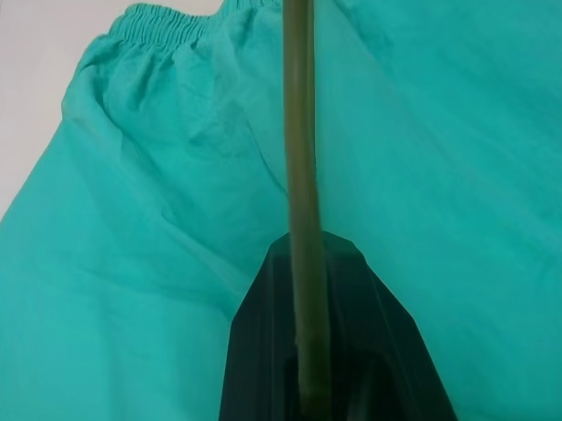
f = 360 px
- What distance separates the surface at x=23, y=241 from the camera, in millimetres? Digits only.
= 210
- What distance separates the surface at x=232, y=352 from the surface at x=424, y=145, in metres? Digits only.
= 0.118
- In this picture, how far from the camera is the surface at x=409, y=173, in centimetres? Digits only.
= 14.3
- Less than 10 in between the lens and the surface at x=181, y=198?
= yep
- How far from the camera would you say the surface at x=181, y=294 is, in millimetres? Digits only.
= 164
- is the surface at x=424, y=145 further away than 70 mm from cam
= yep
